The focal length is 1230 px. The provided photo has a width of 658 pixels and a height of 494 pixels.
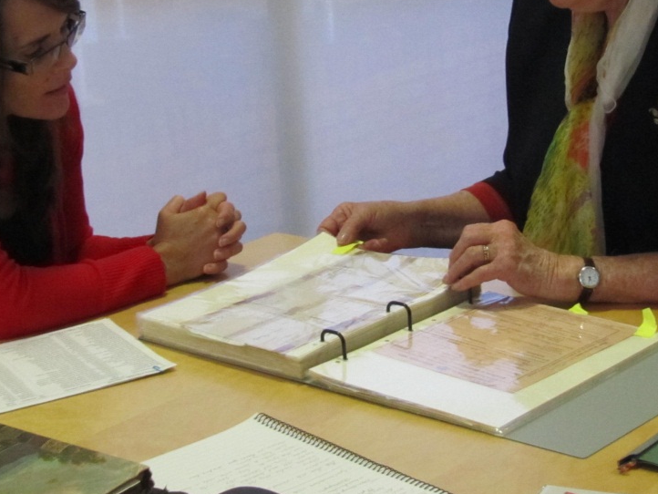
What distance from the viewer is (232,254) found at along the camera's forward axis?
202cm

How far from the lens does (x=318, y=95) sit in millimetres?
3545

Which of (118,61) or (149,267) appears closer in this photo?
(149,267)

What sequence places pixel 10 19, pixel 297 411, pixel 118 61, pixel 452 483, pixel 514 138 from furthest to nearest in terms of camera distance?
pixel 118 61
pixel 514 138
pixel 10 19
pixel 297 411
pixel 452 483

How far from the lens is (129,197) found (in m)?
3.47

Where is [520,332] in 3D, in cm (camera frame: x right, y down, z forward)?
(24, 11, 157)

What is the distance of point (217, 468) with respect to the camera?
1.24 meters

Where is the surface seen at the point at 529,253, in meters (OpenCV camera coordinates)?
(0.27, 0.01, 1.67)

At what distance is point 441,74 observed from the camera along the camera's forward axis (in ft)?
11.8

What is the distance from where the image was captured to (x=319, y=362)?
152 cm

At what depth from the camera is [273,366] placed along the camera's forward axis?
1.53m

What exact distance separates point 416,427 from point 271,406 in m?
0.19

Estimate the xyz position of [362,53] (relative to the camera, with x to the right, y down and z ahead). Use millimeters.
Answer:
(96, -556, 3521)

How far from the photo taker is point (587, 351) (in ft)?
4.89

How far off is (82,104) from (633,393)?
7.54ft

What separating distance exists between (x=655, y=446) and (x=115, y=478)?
0.54 m

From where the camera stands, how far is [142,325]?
1714mm

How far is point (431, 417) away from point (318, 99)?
89.4 inches

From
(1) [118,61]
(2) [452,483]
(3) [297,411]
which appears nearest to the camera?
(2) [452,483]

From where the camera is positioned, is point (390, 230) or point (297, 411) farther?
point (390, 230)

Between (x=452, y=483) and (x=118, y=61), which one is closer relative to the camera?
(x=452, y=483)

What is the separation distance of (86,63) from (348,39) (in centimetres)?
74

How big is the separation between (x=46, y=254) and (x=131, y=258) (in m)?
0.26
